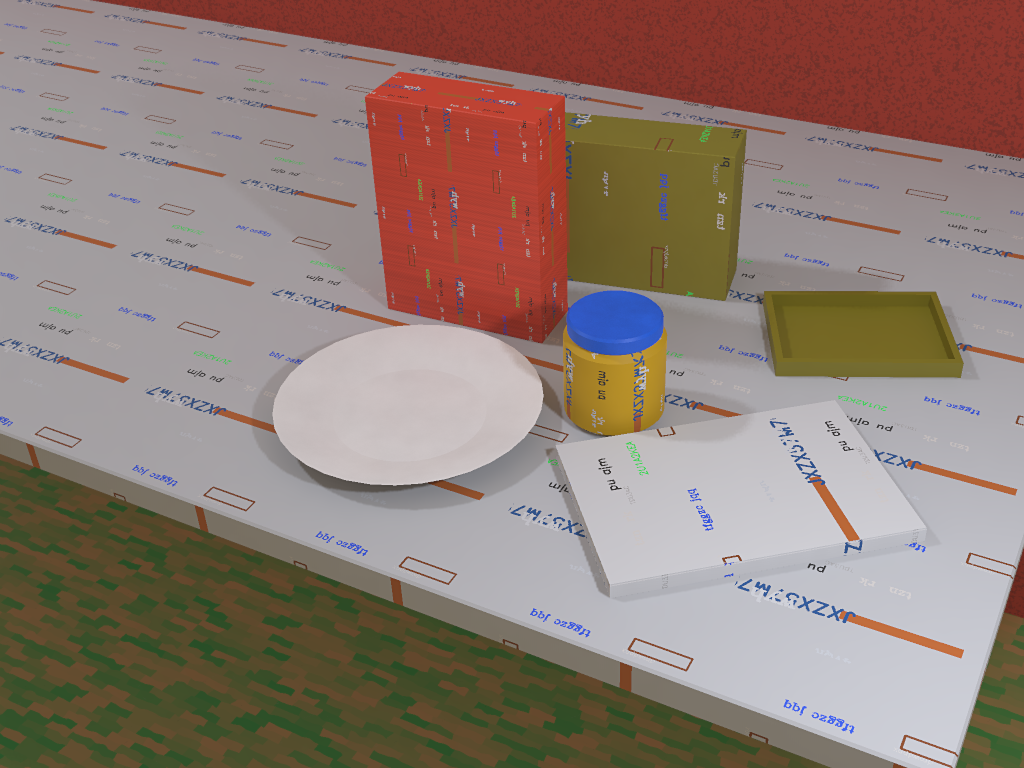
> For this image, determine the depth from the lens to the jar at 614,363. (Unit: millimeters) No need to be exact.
About 1007 mm from the camera.
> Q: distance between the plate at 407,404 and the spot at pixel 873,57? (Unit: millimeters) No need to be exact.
The distance is about 738 mm.
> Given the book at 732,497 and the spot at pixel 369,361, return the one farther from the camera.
The spot at pixel 369,361 is further.
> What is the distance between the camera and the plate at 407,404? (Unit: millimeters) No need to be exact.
I'd estimate 1097 mm.
